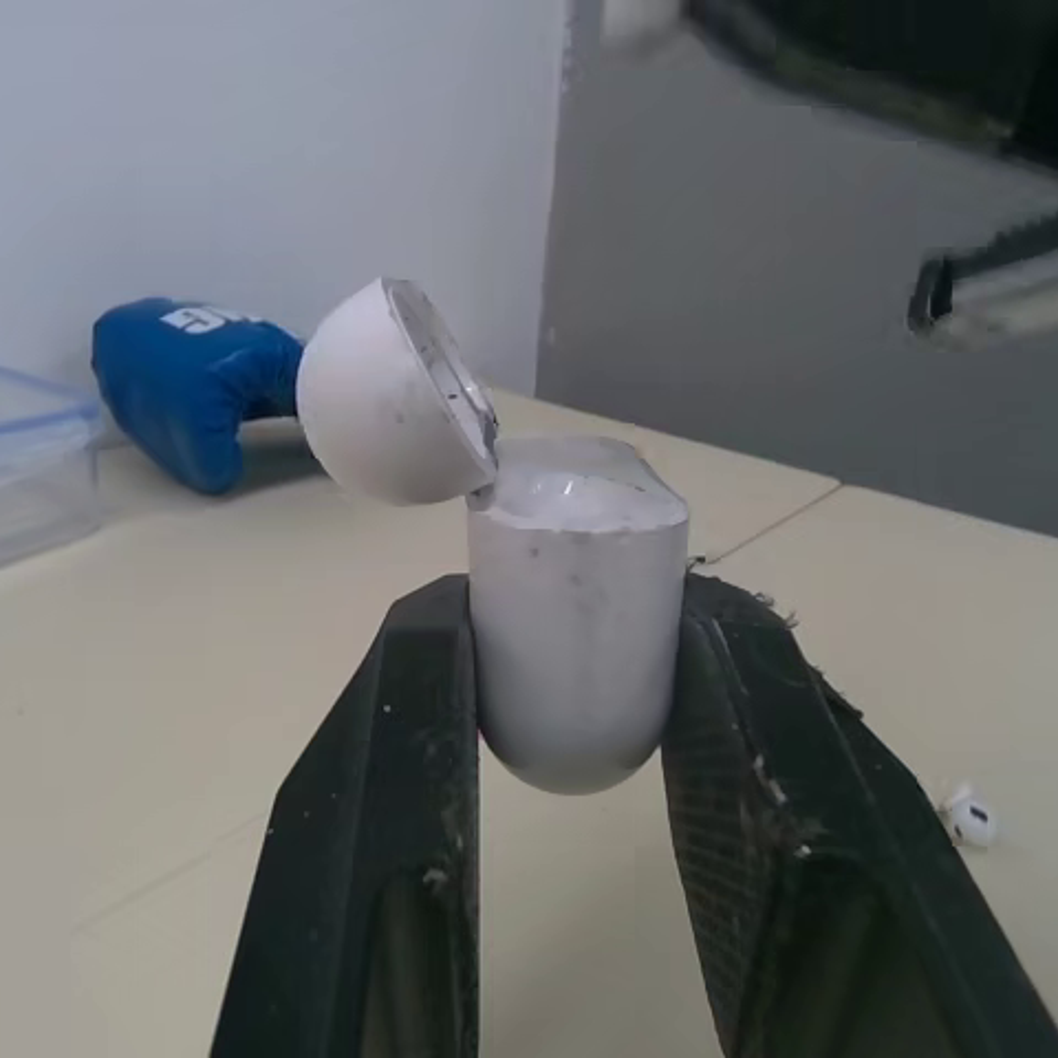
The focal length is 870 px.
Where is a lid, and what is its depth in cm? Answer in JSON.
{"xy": [397, 417], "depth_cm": 7.1}
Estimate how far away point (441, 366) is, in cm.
7.4
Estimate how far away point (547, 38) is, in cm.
80.5
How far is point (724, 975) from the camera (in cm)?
6.9
